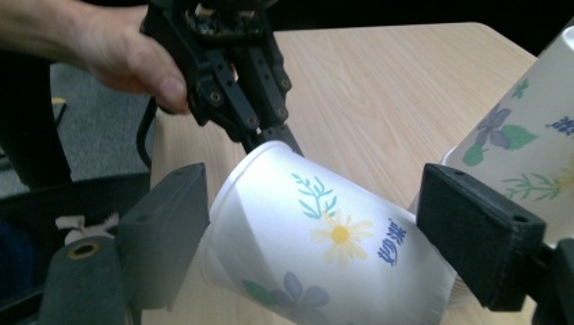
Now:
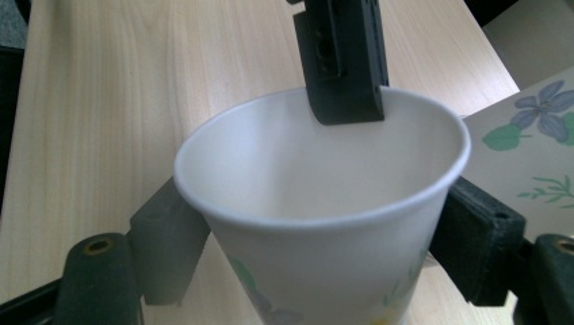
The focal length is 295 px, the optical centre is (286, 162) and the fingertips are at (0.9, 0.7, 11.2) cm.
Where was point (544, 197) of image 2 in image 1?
[518, 194]
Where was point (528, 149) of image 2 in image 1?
[490, 160]
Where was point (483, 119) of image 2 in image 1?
[462, 145]
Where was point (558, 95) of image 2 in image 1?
[497, 114]
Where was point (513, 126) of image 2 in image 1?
[477, 145]
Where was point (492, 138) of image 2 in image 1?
[467, 158]
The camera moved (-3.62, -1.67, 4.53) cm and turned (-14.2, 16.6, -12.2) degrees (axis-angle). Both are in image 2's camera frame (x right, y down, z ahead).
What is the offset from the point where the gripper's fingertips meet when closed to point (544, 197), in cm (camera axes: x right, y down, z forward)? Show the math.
Same point in image 1: (518, 194)
Lens distortion: small
Corrected for the turn = (518, 194) rotated by (14.2, -16.6, 12.2) degrees = (399, 154)
Disparity in x = 399 − 544 = -145 px
Pixels from centre = 399 − 286 = 113 px
Depth = (focal length × move right − pixels from centre × move ahead) ÷ disparity = (295 × (-3.62) − 113 × 4.53) ÷ (-145) = (-1067.9 − 511.89) ÷ (-145) = -1579.79 ÷ (-145) = 10.9 cm
Right of the camera = (x − centre x) × depth ÷ focal length = (544 − 286) × 10.9 ÷ 295 = 9.5 cm
Down from the camera = (y − centre y) × depth ÷ focal length = (197 − 162) × 10.9 ÷ 295 = 1.3 cm
Offset = (right, down, depth) − fingertips = (9.5, 1.3, 10.9) − (0.9, 0.7, 11.2) = (8.6, 0.6, -0.3) cm
Is that point where the fingertips would close? no
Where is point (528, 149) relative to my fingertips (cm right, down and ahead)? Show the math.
Same point in image 1: (490, 160)
Lens distortion: small
Corrected for the turn = (490, 160) rotated by (14.2, -16.6, 12.2) degrees = (388, 121)
Disparity in x = 388 − 528 = -140 px
Pixels from centre = 388 − 286 = 102 px
Depth = (focal length × move right − pixels from centre × move ahead) ÷ disparity = (295 × (-3.62) − 102 × 4.53) ÷ (-140) = (-1067.9 − 462.06) ÷ (-140) = -1529.96 ÷ (-140) = 10.9 cm
Right of the camera = (x − centre x) × depth ÷ focal length = (528 − 286) × 10.9 ÷ 295 = 8.9 cm
Down from the camera = (y − centre y) × depth ÷ focal length = (149 − 162) × 10.9 ÷ 295 = -0.5 cm
Offset = (right, down, depth) − fingertips = (8.9, -0.5, 10.9) − (0.9, 0.7, 11.2) = (8.0, -1.2, -0.3) cm
Is that point where the fingertips would close? no
